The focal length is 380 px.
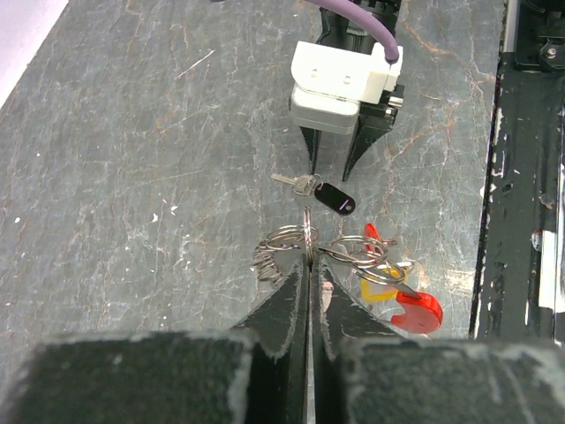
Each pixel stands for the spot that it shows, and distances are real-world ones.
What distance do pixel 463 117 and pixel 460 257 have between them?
0.514 ft

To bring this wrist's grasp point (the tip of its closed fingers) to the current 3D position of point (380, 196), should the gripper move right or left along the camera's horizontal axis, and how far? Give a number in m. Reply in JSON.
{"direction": "right", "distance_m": 0.090}

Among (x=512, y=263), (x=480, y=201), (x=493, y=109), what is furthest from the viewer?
(x=493, y=109)

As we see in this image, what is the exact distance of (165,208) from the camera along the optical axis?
0.459m

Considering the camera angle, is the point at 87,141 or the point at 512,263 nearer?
the point at 512,263

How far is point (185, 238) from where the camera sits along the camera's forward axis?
43.4 cm

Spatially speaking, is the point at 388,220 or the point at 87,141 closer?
the point at 388,220

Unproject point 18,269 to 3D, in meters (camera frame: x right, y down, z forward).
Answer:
(-0.316, 0.070, 0.486)

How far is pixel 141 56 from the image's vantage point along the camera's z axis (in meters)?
0.581

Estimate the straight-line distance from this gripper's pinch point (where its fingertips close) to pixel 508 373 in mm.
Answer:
120

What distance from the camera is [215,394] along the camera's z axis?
3.0cm

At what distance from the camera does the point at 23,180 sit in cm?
54.7

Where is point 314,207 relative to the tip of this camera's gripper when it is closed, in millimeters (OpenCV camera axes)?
(23, -24, 254)

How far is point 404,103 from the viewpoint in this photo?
42.1cm

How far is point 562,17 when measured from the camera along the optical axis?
0.391m

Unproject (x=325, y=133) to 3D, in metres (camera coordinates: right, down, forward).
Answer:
(0.050, -0.089, 0.435)

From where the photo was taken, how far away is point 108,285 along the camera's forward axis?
0.439 meters

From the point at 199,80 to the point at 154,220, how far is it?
0.204m

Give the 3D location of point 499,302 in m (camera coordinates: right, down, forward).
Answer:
(0.188, 0.079, 0.315)

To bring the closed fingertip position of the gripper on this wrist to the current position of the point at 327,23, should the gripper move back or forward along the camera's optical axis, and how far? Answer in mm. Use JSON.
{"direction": "forward", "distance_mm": 140}

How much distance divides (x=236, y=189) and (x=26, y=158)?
333 millimetres

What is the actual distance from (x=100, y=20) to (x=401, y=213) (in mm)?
591

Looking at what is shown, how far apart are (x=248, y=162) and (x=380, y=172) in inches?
6.00

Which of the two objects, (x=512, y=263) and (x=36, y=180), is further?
(x=36, y=180)

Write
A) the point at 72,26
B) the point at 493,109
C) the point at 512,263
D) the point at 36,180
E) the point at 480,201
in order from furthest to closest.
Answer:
the point at 72,26
the point at 36,180
the point at 493,109
the point at 480,201
the point at 512,263

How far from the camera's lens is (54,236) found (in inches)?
19.32

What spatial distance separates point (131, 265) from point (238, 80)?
10.42 inches
